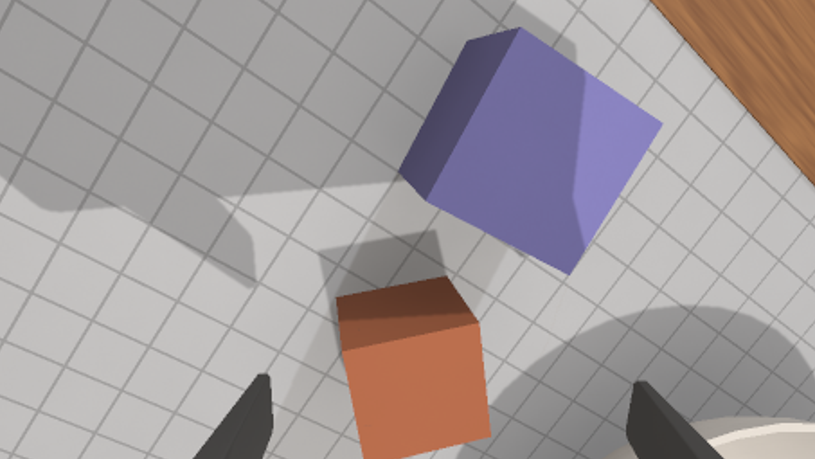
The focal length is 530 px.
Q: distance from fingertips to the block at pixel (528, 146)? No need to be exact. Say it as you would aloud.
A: six centimetres
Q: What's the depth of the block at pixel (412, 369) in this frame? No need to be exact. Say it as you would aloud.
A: fourteen centimetres
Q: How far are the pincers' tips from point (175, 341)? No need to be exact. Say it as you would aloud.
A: nine centimetres
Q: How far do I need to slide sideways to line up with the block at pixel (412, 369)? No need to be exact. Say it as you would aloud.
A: one centimetre left
